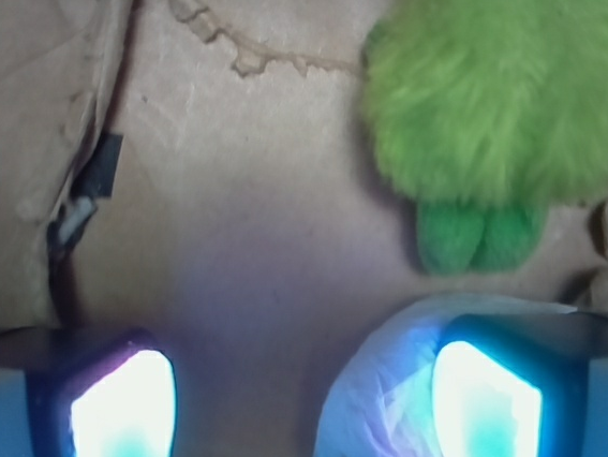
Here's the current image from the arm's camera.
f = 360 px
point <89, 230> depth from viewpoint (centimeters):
7.3
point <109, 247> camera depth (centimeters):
7.4
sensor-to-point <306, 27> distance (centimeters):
7.1
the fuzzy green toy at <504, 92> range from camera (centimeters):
5.1
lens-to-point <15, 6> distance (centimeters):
6.5
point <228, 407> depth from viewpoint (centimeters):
8.0
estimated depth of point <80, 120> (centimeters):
6.8
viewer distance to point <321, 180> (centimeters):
7.6
